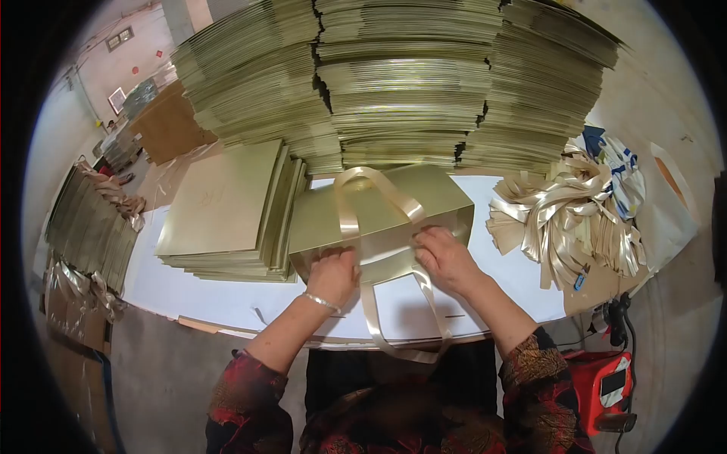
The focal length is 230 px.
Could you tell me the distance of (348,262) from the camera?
380 mm

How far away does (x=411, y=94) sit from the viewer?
0.374m

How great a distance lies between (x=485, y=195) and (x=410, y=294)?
30.9 centimetres

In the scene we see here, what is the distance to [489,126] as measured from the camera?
455 millimetres

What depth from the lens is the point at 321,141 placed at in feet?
1.693

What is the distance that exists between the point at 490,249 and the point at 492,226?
0.056 metres

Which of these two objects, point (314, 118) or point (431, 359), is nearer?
point (431, 359)

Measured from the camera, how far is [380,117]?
43.2 cm

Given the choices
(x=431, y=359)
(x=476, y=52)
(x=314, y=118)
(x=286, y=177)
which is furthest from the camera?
(x=286, y=177)

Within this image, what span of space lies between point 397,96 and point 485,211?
1.080ft

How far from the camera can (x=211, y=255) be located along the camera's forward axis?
339mm

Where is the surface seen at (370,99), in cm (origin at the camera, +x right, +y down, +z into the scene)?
(-1.2, -24.7, 39.2)

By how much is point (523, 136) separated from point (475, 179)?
179 millimetres

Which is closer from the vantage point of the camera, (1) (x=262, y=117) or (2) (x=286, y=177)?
(1) (x=262, y=117)

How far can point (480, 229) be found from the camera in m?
0.495

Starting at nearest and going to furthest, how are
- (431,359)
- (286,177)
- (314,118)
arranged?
(431,359), (314,118), (286,177)

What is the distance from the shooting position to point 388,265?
0.459m

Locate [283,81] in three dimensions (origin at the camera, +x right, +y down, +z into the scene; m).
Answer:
(-0.166, -0.264, 0.330)

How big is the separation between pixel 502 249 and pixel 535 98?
0.353 metres

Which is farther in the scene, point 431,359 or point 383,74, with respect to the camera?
point 431,359

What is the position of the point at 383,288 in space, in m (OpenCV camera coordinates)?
(0.015, 0.116, 0.447)

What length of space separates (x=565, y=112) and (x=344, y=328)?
2.253 feet

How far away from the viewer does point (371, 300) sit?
412 mm
